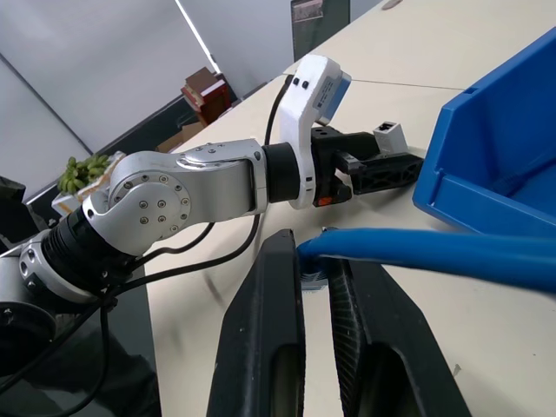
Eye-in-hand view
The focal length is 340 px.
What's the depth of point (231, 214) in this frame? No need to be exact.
26 cm
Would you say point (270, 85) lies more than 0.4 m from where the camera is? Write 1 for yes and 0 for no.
1
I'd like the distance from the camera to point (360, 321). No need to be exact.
6 cm
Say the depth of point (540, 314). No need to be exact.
17 cm
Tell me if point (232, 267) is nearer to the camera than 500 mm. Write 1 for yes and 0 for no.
1
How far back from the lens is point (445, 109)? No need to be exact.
19 cm
